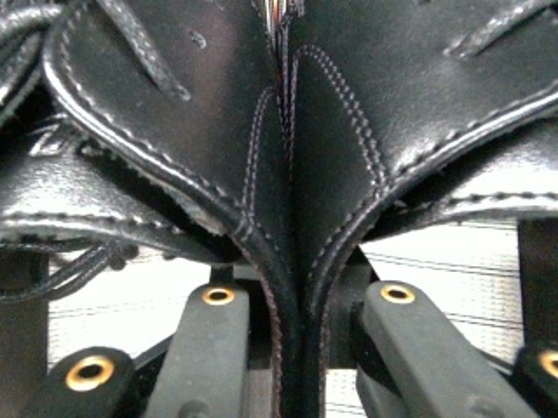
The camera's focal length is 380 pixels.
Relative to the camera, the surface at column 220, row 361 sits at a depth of 0.06 metres.
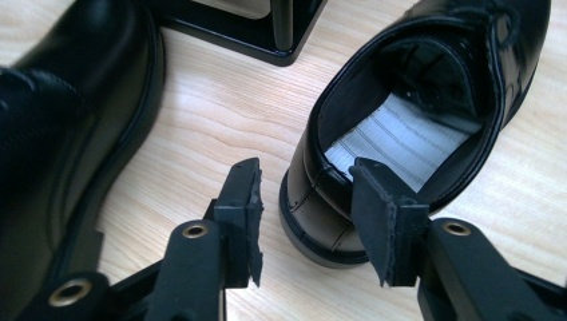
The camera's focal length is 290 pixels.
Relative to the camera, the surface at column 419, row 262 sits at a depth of 0.07 metres.
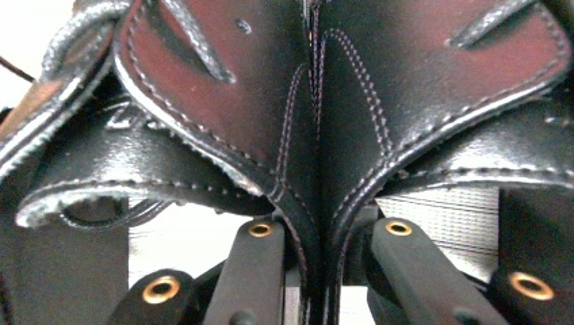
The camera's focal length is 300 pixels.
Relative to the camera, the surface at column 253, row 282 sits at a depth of 0.06 metres.
